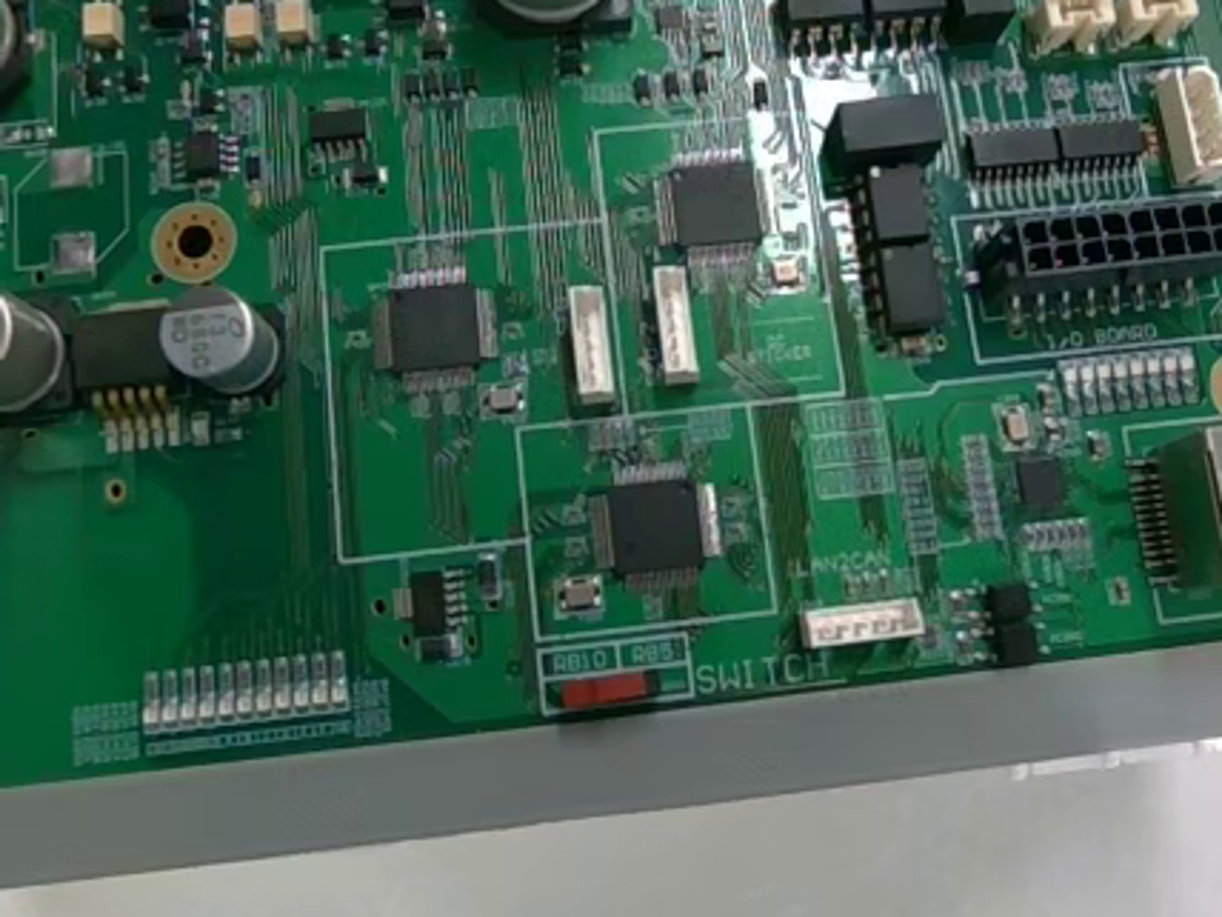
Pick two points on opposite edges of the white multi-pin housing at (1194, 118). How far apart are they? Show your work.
Real span: about 1.4 cm
Edges: (1183, 70), (1209, 182)
Apparent span = sqrt((1209 - 1183)^2 + (182 - 70)^2) = 115 px
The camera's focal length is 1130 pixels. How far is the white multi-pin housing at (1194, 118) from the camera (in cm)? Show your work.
Distance from the camera = focal length * real span / apparent span = 1130 * 1.4 / 115 = 13.8 cm
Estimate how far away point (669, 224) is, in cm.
12.8
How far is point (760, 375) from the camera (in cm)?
12.6
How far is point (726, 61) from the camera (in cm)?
13.2
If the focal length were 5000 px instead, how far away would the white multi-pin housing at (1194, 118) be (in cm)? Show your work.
Distance from the camera = focal length * real span / apparent span = 5000 * 1.4 / 115 = 60.9 cm
